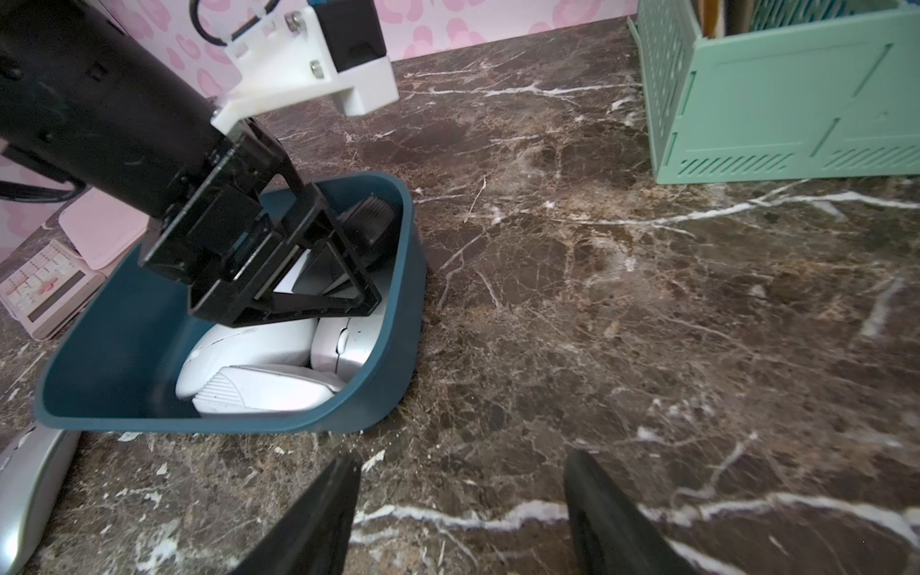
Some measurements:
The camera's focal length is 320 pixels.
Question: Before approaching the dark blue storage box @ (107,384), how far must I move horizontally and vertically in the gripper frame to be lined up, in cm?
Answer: 25.1 cm to the left, then 7.2 cm down

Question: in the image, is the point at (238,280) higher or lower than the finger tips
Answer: higher

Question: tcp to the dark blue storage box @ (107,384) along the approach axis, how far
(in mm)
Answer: 112 mm

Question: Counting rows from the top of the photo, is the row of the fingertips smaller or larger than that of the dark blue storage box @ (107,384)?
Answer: larger

